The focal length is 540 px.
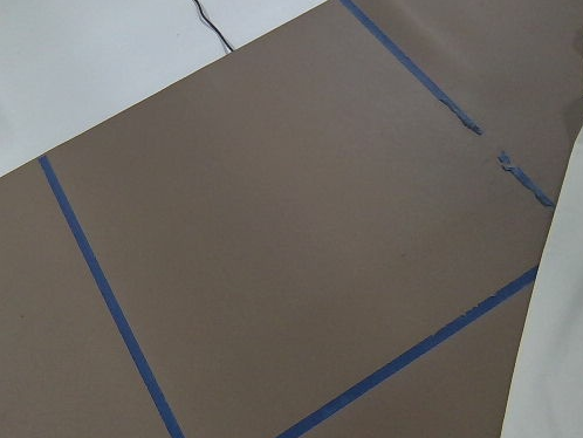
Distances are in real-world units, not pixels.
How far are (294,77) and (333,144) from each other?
0.102m

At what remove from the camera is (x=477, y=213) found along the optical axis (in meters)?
0.526

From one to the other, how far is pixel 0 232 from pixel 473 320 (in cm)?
47.9

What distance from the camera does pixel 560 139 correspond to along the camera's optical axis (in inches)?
21.85

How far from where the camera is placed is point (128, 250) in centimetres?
54.3

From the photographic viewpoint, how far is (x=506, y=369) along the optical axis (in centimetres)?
45.6

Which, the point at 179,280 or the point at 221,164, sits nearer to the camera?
the point at 179,280

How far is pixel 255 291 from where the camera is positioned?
1.675ft

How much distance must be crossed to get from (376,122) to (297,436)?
32.7 centimetres

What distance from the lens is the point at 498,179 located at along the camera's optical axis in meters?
0.541

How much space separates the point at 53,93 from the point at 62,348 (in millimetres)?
438

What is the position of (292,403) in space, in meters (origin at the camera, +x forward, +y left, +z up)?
(0.460, -0.001, -0.158)

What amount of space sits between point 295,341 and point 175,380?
11.3cm

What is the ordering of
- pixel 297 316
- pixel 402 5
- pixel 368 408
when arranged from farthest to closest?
pixel 402 5 → pixel 297 316 → pixel 368 408

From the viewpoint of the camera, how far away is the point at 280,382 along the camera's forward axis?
0.469 m

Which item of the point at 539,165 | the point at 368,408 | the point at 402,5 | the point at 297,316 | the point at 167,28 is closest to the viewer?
the point at 368,408

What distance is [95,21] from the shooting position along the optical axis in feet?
2.787

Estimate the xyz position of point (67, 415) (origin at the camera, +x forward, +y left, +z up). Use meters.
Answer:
(0.472, 0.199, -0.174)

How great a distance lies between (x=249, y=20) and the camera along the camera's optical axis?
0.818 meters

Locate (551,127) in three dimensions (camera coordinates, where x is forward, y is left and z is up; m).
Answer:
(0.563, -0.264, 0.093)

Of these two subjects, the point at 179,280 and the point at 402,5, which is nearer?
the point at 179,280

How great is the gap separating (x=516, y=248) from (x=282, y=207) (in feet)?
0.736

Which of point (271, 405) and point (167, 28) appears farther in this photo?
point (167, 28)
